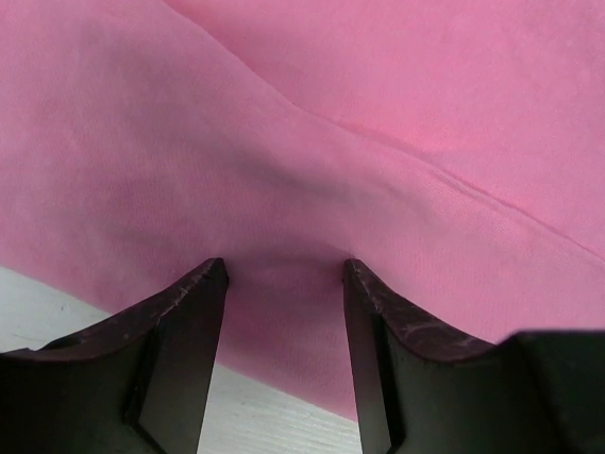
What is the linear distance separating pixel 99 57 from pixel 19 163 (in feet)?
0.148

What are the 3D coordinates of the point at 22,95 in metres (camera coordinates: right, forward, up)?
(-0.092, 0.133, 0.043)

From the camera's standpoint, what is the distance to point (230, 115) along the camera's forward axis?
0.136 m

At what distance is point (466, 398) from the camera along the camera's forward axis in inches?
1.87

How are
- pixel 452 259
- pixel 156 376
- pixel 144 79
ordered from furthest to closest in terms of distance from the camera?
1. pixel 452 259
2. pixel 144 79
3. pixel 156 376

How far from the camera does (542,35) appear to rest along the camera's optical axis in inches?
5.38

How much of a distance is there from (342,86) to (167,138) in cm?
6.1

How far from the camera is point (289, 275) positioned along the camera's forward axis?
15.3 cm

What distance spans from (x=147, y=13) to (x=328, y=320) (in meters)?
0.121

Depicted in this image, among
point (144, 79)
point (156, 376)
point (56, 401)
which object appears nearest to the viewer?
point (56, 401)

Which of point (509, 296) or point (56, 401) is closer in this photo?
point (56, 401)

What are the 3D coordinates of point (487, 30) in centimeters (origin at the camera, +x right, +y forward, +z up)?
(6.1, 13.5, 6.5)

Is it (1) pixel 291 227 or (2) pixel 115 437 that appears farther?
(1) pixel 291 227

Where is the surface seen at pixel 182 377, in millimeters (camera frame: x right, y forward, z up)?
(-29, 100, -36)

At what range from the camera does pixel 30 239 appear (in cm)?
14.6

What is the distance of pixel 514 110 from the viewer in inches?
5.59

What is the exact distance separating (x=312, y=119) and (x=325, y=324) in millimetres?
75

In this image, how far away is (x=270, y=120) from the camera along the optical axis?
5.40 inches

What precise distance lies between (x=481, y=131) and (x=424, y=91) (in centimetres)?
2.4

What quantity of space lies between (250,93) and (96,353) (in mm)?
96

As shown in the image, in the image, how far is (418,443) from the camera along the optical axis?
0.064 meters

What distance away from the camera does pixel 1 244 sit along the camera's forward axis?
0.146 metres
